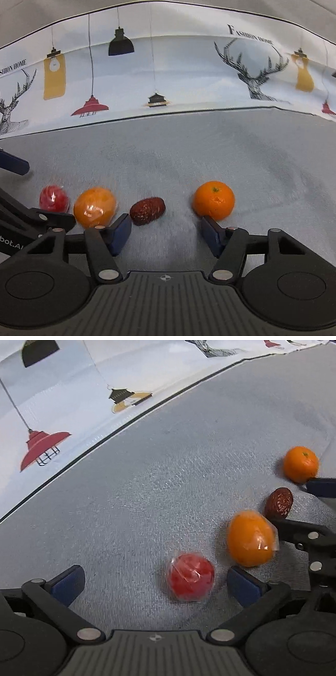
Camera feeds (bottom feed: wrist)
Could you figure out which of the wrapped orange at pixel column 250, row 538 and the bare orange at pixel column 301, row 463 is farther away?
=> the bare orange
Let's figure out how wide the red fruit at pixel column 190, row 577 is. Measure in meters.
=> 0.030 meters
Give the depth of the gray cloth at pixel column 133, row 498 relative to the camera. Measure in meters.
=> 0.199 meters
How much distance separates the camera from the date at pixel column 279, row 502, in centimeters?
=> 16.4 centimeters
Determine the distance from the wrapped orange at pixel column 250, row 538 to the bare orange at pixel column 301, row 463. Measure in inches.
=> 4.0 inches
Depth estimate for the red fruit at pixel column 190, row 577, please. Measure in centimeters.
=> 13.4 centimeters
